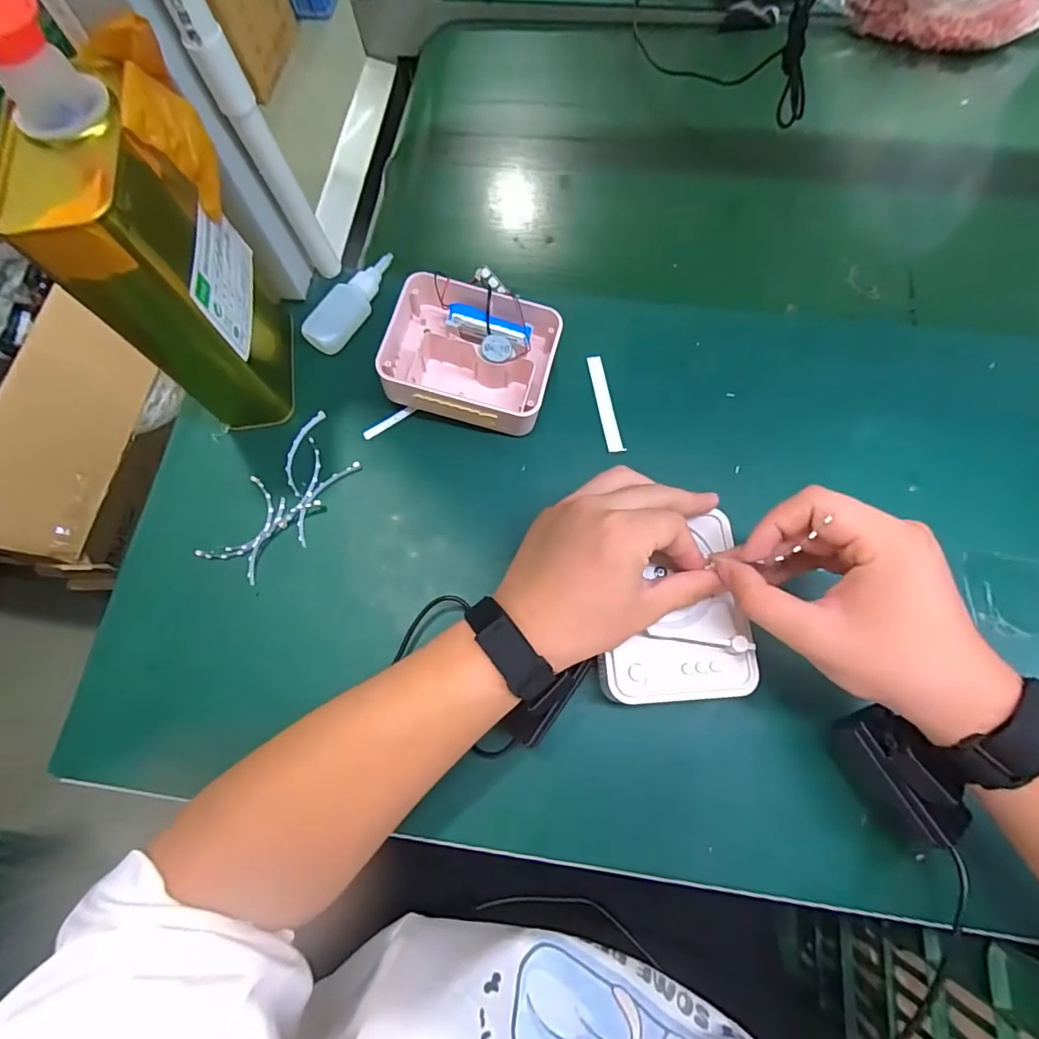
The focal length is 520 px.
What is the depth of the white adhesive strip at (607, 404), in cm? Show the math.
Endpoints: (591, 356), (617, 452)
Actual span ~ 8.4 cm
Span in the image = sqrt((617 - 591)**2 + (452 - 356)**2) = 99 px
Distance from the camera = focal length * actual span / span in the image = 520 * 8.4 / 99 = 44.1 cm
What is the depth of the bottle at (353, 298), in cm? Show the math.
Endpoints: (391, 253), (313, 346)
Actual span ~ 10.6 cm
Span in the image = sqrt((391 - 313)**2 + (346 - 253)**2) = 121 px
Distance from the camera = focal length * actual span / span in the image = 520 * 10.6 / 121 = 45.6 cm
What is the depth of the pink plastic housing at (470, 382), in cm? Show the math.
Endpoints: (384, 334), (548, 380)
Actual span ~ 13.7 cm
Span in the image = sqrt((548 - 384)**2 + (380 - 334)**2) = 170 px
Distance from the camera = focal length * actual span / span in the image = 520 * 13.7 / 170 = 41.9 cm
